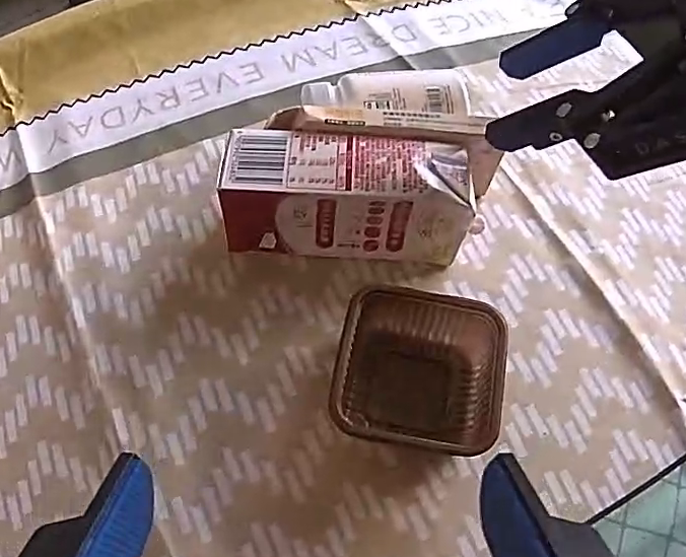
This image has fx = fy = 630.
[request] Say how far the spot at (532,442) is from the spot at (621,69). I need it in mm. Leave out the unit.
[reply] 289
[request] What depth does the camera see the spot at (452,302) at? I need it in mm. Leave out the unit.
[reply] 268
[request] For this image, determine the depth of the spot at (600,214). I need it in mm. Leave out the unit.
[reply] 330
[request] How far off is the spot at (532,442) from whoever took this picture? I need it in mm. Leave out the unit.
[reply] 261
